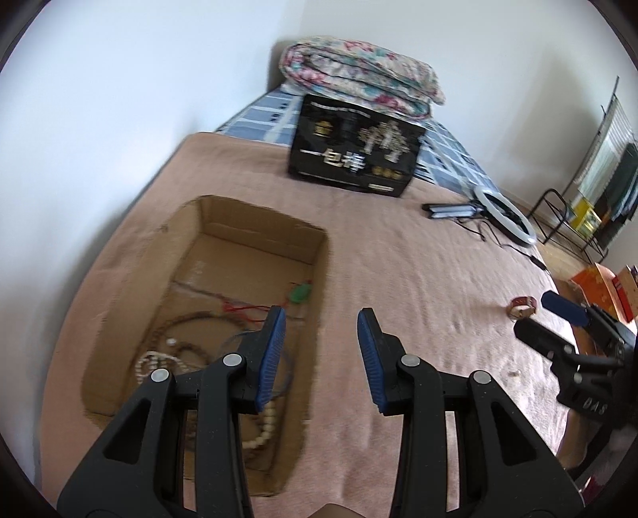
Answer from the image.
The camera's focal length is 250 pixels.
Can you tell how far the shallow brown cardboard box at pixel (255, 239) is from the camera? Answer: 28.8 cm
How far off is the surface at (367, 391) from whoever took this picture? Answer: 21.7 cm
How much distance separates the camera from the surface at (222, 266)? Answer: 26.8 cm
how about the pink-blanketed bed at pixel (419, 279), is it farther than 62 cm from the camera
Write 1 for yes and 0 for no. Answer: 0
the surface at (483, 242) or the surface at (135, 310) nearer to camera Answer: the surface at (135, 310)
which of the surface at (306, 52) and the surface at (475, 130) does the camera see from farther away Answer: the surface at (475, 130)
